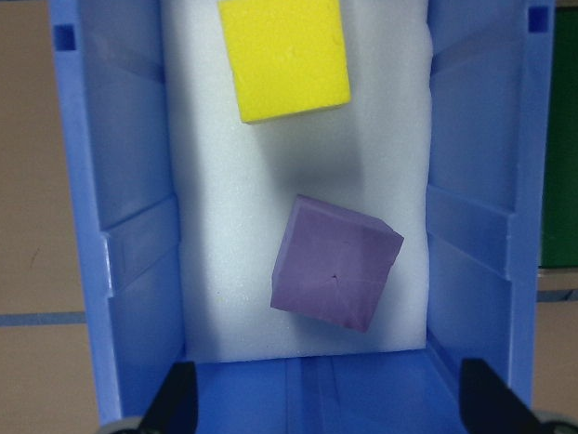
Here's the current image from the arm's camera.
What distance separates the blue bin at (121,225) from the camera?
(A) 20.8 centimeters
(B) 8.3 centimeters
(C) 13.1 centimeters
A
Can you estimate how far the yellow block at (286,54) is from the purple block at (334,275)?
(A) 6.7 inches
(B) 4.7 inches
B
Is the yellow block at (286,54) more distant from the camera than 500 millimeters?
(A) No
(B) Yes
A
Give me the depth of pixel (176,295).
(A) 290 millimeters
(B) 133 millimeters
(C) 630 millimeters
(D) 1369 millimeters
A
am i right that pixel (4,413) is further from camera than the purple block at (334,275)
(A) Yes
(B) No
A
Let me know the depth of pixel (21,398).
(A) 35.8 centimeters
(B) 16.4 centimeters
A
